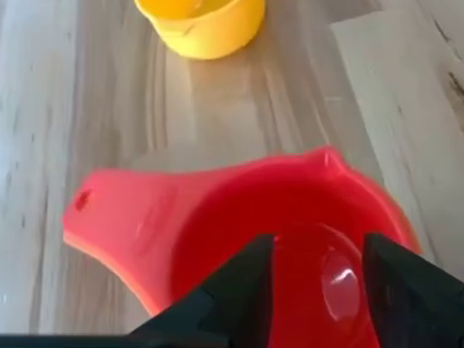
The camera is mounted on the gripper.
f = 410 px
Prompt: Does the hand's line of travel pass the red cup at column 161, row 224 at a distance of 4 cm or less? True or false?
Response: false

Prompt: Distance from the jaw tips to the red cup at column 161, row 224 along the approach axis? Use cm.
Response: 3.4 cm

